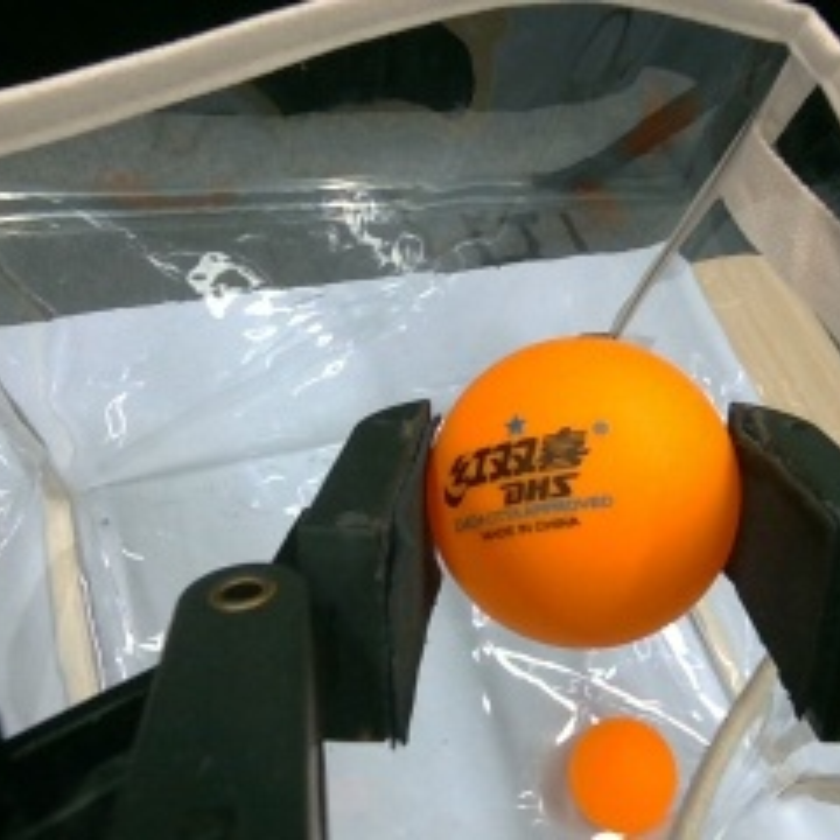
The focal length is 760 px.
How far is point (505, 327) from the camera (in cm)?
39.4
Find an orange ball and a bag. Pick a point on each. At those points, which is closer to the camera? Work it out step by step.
Orange ball: at (582, 488), depth ≈ 7.0 cm
Bag: at (92, 407), depth ≈ 31.3 cm
Comparison: 7.0 < 31.3
Answer: orange ball
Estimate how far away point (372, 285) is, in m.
0.379
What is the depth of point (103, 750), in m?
0.064
